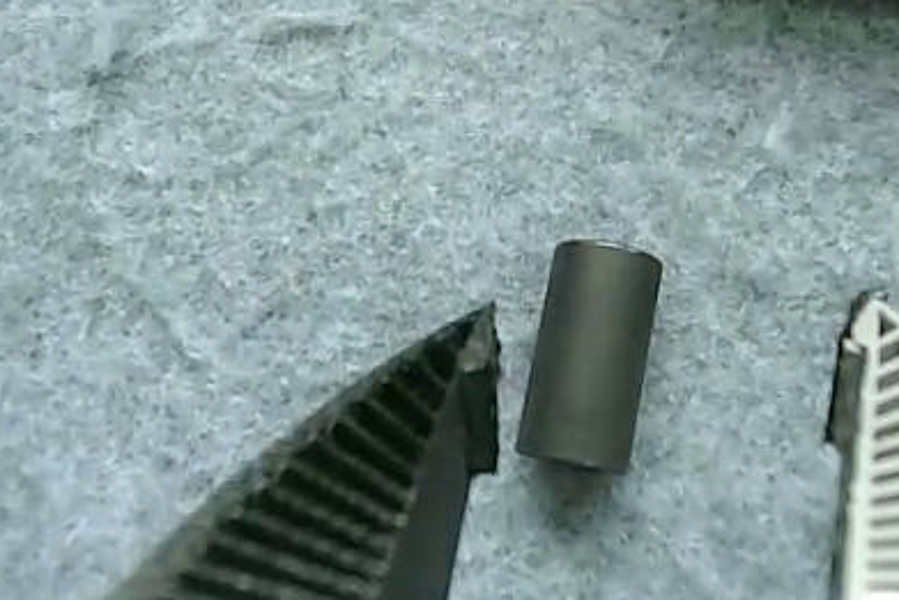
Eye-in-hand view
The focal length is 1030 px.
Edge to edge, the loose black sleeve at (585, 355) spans 1.7cm.
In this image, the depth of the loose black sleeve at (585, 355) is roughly 15.7cm.
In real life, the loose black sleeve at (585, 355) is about 3.4cm long.
